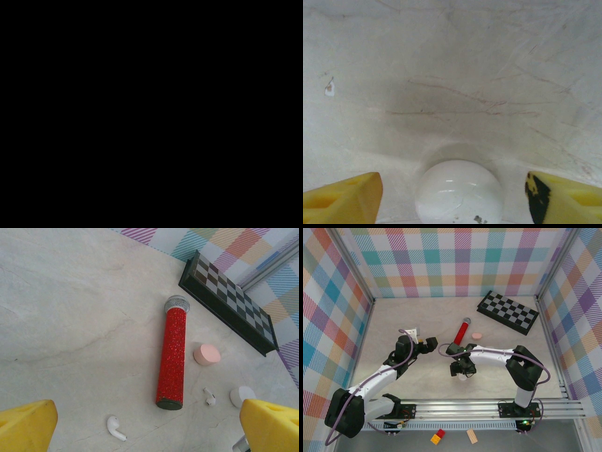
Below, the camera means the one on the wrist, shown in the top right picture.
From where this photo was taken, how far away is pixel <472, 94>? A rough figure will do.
9cm

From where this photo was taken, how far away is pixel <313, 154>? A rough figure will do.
12cm

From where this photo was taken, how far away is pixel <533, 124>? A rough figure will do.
9cm

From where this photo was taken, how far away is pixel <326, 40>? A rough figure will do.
9cm

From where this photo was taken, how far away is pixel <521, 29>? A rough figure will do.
8cm

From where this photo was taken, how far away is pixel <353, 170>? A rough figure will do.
12cm

